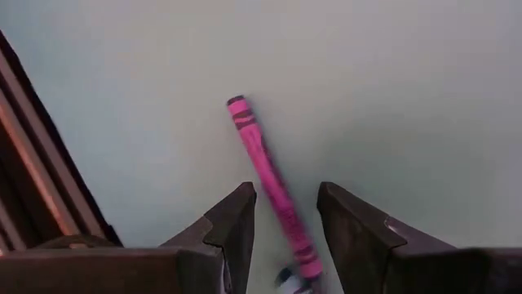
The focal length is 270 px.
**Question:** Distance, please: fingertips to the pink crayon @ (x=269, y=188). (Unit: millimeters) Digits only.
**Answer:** 10

